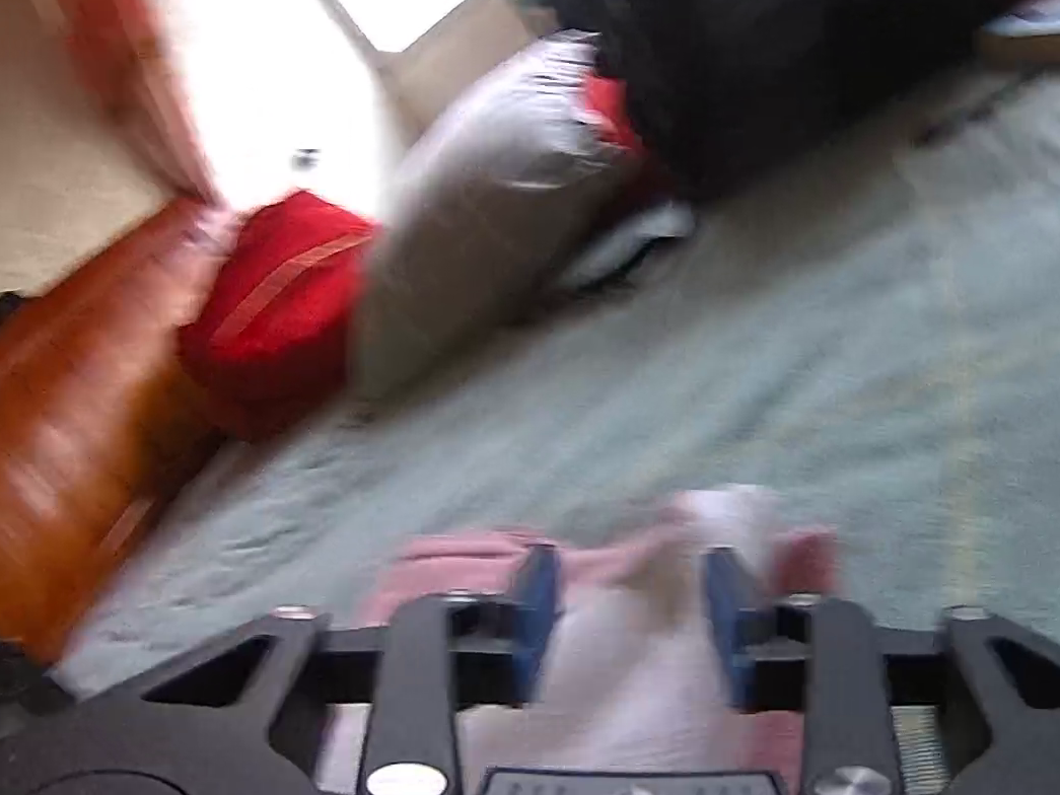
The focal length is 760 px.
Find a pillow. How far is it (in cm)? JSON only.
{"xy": [508, 177], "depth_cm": 78.7}
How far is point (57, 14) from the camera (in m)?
1.42
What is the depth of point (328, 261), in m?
1.32
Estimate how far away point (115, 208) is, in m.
1.52
